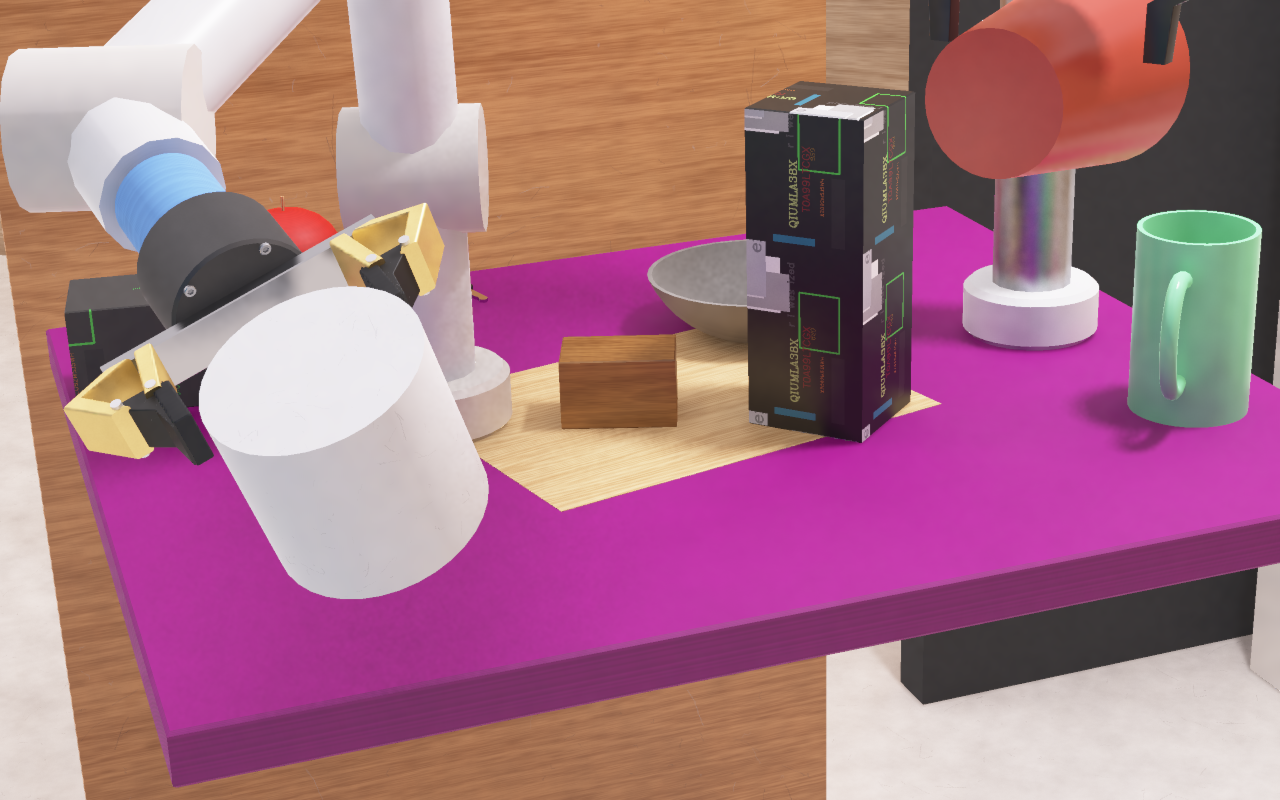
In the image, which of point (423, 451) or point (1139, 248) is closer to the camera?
point (423, 451)

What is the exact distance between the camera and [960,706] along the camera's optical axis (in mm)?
2614

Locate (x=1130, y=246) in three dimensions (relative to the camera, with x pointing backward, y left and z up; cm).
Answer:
(-249.3, -57.1, 17.9)

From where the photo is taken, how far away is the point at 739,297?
148.7cm

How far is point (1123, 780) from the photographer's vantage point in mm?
2446

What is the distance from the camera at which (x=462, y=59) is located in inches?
70.81

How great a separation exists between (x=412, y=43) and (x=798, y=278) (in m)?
0.257

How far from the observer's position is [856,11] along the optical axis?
3752 mm

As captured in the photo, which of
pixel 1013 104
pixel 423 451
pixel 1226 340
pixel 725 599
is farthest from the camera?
pixel 1226 340

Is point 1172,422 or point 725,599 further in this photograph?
point 1172,422

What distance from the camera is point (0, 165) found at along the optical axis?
5.577 feet

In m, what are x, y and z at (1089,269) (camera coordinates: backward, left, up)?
(-2.485, -0.521, 0.151)

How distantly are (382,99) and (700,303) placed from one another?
279 millimetres

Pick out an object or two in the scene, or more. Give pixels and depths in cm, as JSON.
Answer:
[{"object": "mug", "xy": [1193, 317], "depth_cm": 123.6}, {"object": "block", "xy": [618, 381], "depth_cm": 127.6}]

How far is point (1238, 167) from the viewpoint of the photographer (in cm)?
250.7

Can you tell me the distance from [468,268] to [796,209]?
199 millimetres

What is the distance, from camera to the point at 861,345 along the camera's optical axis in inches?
48.46

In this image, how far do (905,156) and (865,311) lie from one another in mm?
95
